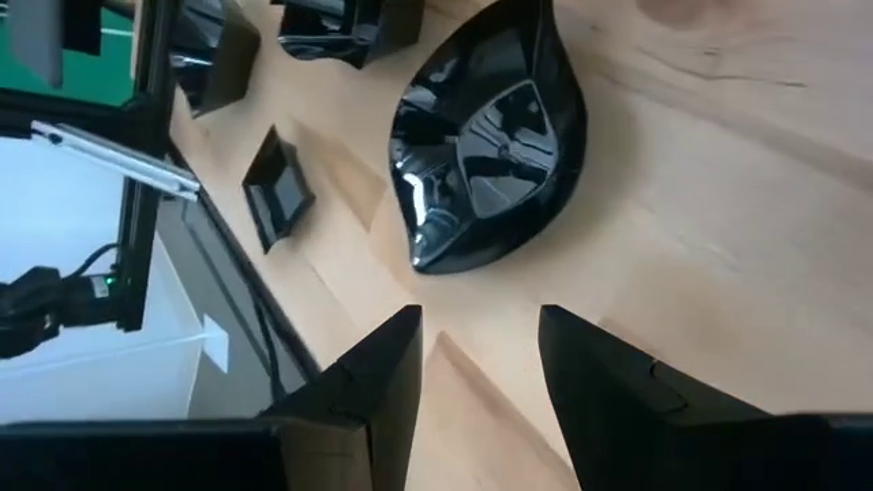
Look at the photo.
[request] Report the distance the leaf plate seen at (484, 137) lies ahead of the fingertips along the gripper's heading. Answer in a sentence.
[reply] Projected onto the approach axis, the distance from the fingertips to the leaf plate seen at (484, 137) comes to 5.3 cm.
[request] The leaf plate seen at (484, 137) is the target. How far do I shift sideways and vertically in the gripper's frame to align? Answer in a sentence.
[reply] The sideways and vertical offset from the gripper's axis to the leaf plate seen at (484, 137) is 0.2 cm right and 3.8 cm up.
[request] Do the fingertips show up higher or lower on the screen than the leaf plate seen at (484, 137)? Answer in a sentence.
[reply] In the picture, the fingertips appear lower than the leaf plate seen at (484, 137).
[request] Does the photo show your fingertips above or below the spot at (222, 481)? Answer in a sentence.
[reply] The fingertips appear above the spot at (222, 481) in the photo.
